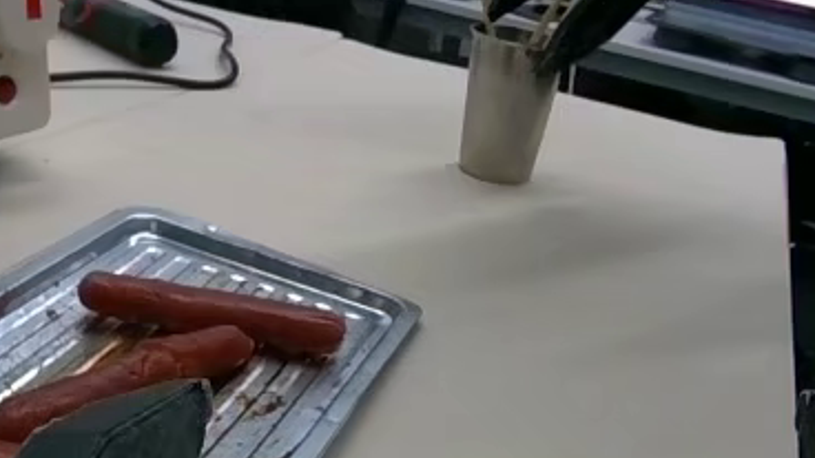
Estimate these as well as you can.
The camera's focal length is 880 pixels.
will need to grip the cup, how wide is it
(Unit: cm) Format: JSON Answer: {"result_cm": 5.1}
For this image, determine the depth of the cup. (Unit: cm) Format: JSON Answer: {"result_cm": 50.6}
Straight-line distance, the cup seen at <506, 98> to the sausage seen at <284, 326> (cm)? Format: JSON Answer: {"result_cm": 25.6}
